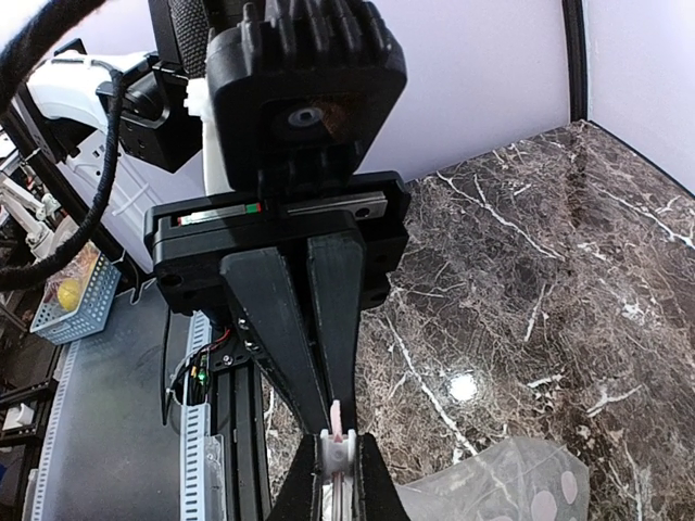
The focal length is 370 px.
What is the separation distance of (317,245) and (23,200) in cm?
127.8

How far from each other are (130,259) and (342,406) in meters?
0.731

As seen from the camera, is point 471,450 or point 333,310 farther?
point 471,450

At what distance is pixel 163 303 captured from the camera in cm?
65.1

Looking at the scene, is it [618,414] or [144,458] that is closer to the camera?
[618,414]

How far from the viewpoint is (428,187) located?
2.022ft

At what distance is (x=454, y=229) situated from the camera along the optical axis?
527 mm

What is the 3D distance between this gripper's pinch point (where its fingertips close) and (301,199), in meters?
0.084

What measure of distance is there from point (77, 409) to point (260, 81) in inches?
28.85

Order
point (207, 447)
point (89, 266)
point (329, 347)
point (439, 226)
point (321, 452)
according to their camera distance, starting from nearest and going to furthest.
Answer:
point (321, 452) → point (329, 347) → point (207, 447) → point (439, 226) → point (89, 266)

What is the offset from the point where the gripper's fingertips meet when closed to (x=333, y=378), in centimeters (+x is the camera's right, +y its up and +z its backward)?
(-0.1, 1.6, -1.5)

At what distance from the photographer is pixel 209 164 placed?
0.387ft

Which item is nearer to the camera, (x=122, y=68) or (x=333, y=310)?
(x=333, y=310)

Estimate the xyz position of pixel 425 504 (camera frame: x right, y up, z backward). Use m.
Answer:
(0.082, -0.228, -0.291)

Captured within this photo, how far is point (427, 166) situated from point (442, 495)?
22.17 inches

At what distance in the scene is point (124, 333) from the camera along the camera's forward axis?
2.066 feet

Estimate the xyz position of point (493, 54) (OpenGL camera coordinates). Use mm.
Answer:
(280, 370, -557)

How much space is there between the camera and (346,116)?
71 millimetres

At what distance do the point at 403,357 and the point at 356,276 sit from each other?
0.323 metres

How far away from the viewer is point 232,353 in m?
0.498

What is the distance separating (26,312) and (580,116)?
3907 millimetres

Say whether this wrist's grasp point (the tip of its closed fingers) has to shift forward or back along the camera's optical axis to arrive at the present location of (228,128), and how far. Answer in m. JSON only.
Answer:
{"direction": "back", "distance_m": 0.029}

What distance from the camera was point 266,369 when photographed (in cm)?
14.3

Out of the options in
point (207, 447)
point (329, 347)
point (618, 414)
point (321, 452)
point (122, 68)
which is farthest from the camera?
point (207, 447)

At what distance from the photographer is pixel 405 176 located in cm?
69.0

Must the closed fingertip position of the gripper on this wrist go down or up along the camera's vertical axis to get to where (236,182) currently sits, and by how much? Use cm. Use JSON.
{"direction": "up", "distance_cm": 7.1}

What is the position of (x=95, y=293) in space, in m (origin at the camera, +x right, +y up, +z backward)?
(-0.497, -0.067, -0.651)
